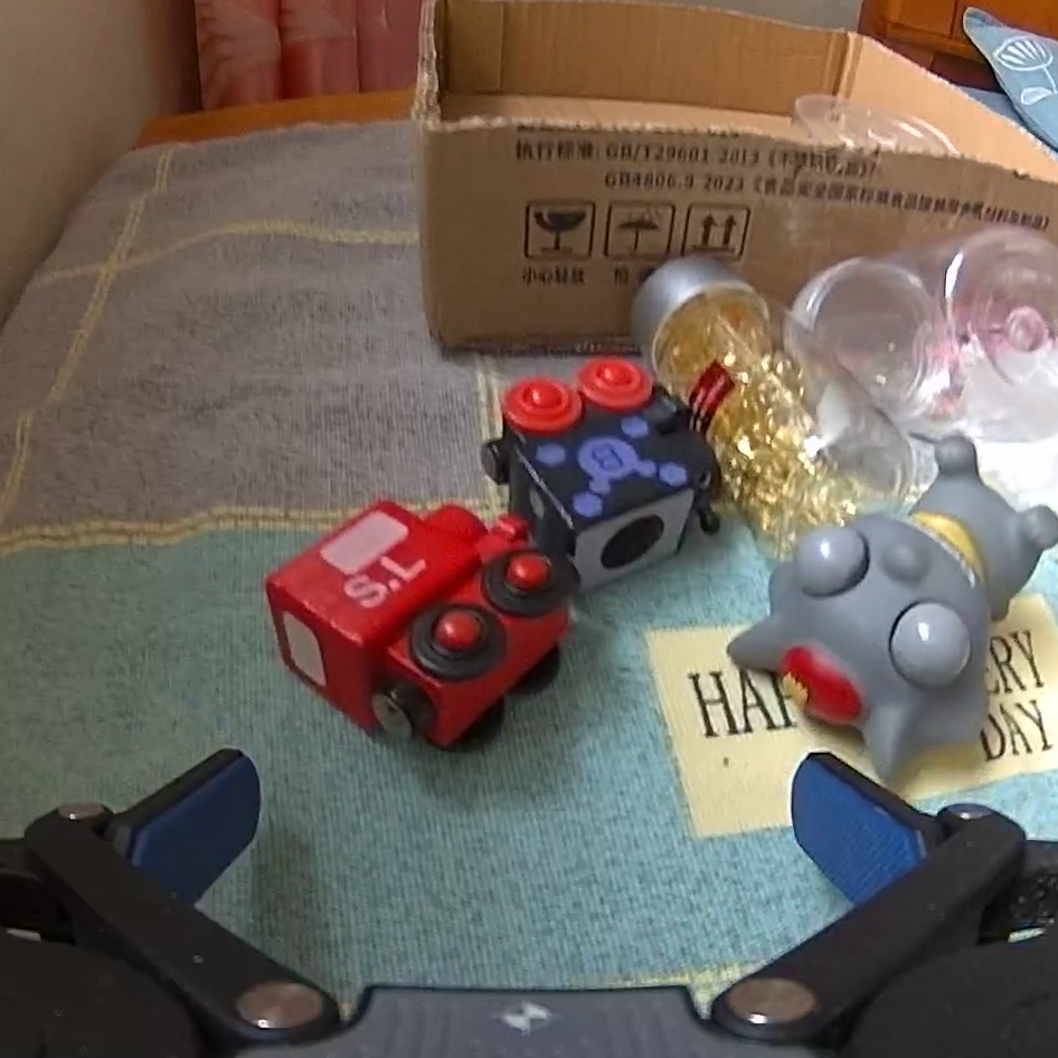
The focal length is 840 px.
Looking at this photo, is the red toy car or the cardboard box farther from where the picture was taken?
The cardboard box
Estimate the red toy car's real width, not how big it looks in the image.
Around 6.1 centimetres
Straight-line distance, the red toy car at (413, 621) to the gold-flake bottle at (804, 450)?
Around 9.6 centimetres
